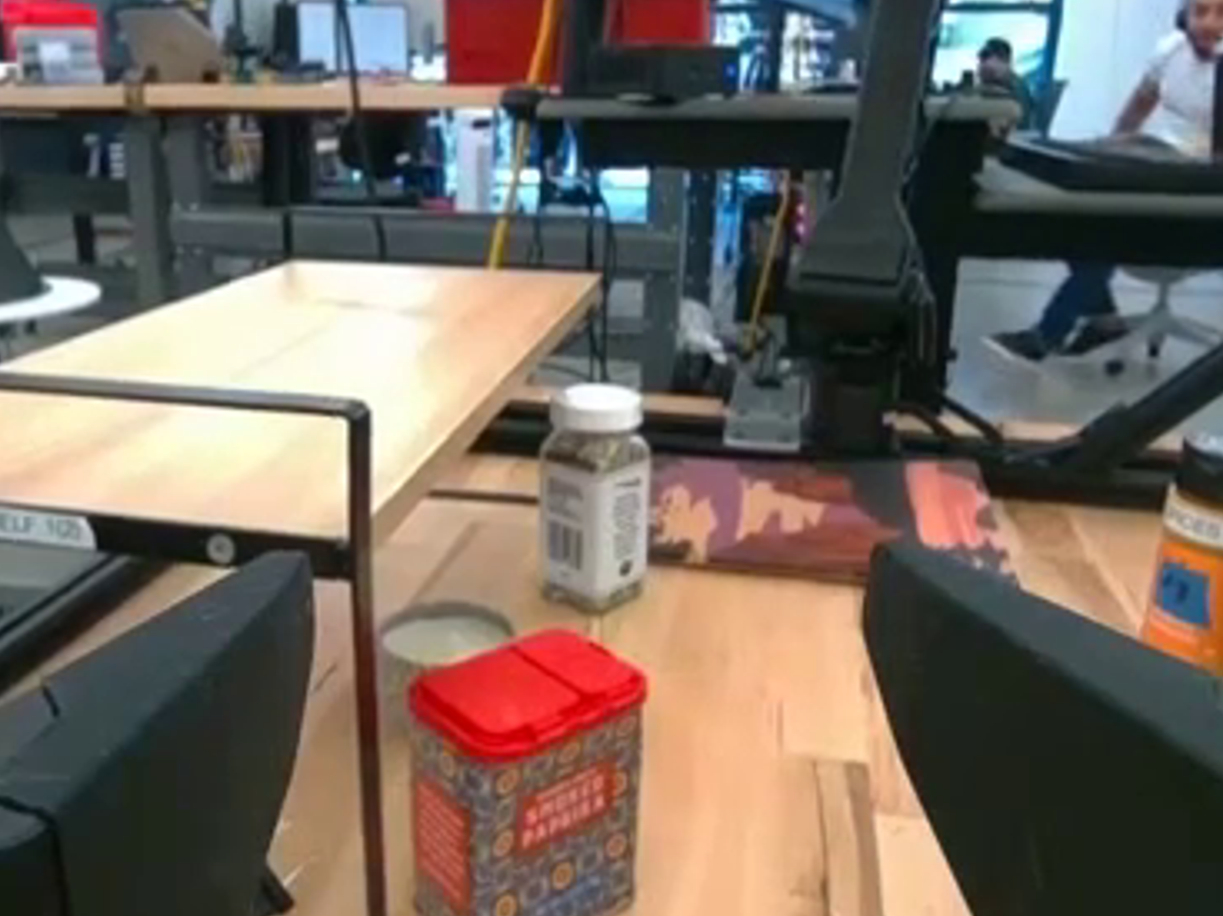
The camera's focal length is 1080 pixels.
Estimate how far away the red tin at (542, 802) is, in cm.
32.8
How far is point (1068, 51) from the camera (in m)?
4.370
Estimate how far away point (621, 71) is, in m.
1.087
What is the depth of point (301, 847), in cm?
37.2
